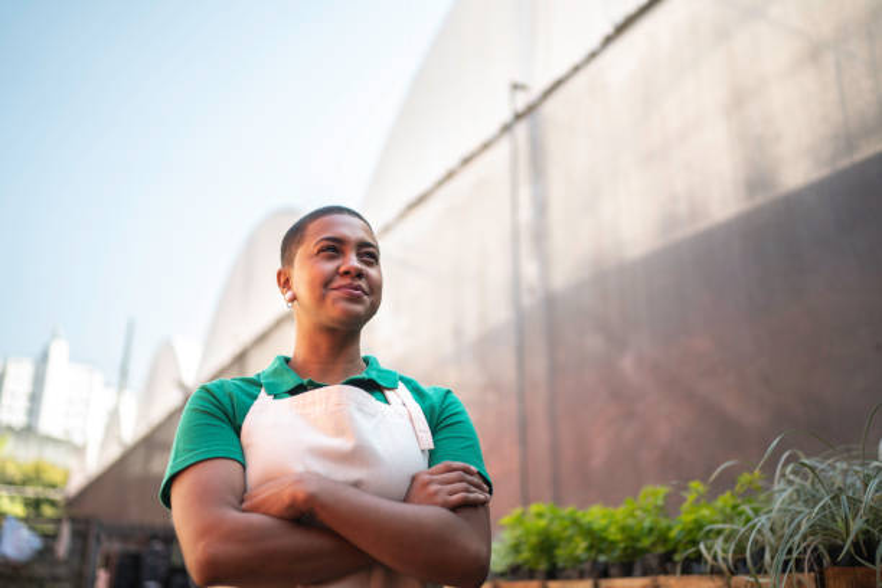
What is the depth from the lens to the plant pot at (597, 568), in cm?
243.6
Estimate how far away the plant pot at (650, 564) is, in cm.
221.5
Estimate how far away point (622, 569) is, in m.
2.34
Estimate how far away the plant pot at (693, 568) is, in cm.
207.6
